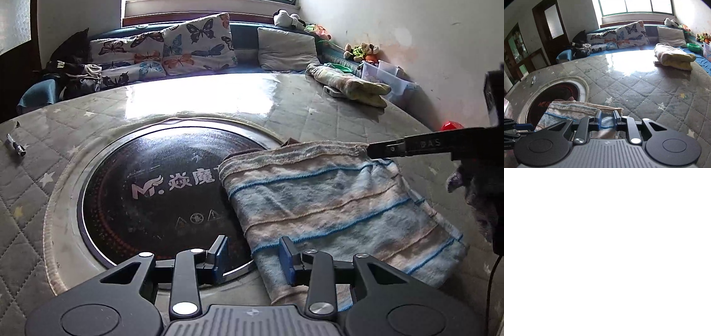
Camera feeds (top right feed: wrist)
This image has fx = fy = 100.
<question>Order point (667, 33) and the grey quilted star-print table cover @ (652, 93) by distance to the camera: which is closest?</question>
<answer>grey quilted star-print table cover @ (652, 93)</answer>
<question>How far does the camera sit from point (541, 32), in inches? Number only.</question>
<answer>72.3</answer>
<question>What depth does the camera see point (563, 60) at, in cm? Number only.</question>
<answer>135.3</answer>
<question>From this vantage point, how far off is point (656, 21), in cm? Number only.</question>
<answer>154.2</answer>
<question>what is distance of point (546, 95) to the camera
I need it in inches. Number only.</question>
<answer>12.8</answer>
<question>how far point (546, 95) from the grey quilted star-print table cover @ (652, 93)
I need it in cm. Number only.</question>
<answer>37.1</answer>
